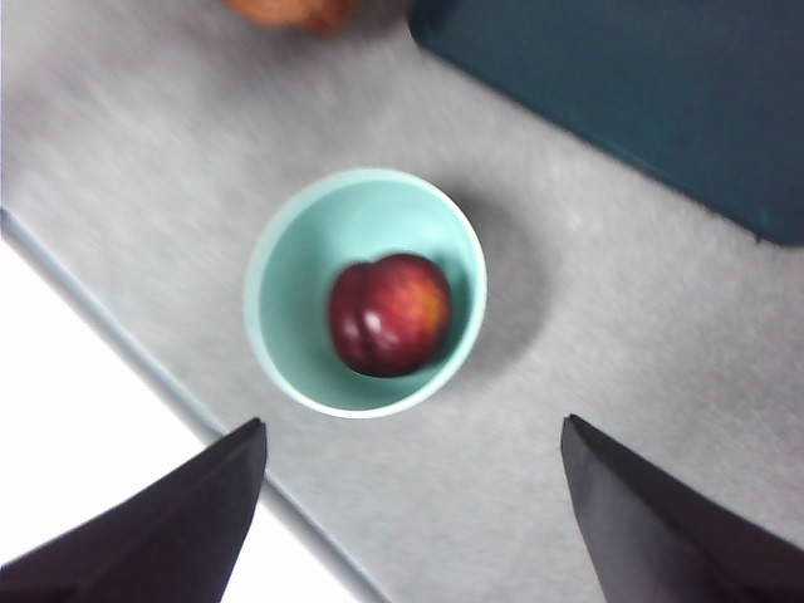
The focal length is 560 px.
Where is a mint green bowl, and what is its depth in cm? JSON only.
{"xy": [358, 214], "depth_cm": 31.5}
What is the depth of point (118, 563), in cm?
7.2
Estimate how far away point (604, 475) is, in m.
0.098
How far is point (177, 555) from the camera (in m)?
0.086
